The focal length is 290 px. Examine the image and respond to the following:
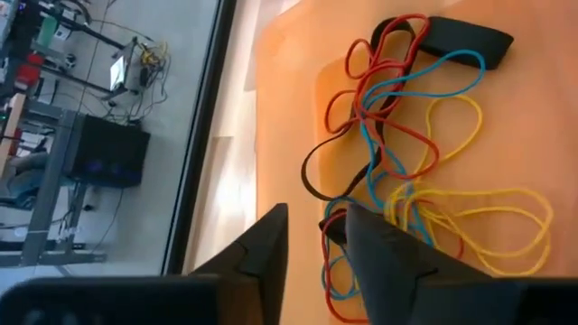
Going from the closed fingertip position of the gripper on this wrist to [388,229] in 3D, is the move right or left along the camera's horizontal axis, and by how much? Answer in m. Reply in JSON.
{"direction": "right", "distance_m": 0.017}

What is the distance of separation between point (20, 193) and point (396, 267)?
3372 millimetres

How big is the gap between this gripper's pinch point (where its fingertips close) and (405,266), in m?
0.05

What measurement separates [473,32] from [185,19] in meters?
2.85

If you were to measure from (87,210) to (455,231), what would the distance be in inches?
148.49

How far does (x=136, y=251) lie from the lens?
2.27 m

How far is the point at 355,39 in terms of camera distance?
256 mm

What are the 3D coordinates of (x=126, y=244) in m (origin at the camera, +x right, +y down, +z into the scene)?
(-1.363, 0.653, 2.402)

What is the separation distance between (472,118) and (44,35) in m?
4.73

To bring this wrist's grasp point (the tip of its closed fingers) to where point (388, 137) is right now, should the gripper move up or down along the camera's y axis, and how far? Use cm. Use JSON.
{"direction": "up", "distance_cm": 4.0}

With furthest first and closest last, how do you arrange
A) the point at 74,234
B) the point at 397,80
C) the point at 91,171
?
1. the point at 74,234
2. the point at 91,171
3. the point at 397,80

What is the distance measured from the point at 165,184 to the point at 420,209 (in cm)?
225.4

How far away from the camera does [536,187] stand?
0.16 m

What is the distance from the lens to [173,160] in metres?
2.18

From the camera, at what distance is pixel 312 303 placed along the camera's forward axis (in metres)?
0.23

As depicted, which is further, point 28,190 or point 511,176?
point 28,190

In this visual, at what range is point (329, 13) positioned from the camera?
28.2cm

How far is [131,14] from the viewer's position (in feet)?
11.24

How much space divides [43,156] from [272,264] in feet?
9.96

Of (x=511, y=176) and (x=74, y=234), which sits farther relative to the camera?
(x=74, y=234)

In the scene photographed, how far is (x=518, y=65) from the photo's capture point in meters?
0.18

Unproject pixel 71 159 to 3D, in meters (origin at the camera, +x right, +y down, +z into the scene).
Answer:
(-1.648, -0.045, 2.171)

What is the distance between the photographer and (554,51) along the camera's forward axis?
0.17 m

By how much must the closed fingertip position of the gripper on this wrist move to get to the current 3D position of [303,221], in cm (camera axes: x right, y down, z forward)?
(0.0, 2.9, 14.3)

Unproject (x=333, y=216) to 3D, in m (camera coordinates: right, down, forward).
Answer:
(0.031, 0.037, 0.214)

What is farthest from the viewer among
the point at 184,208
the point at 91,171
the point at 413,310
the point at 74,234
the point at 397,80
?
the point at 74,234
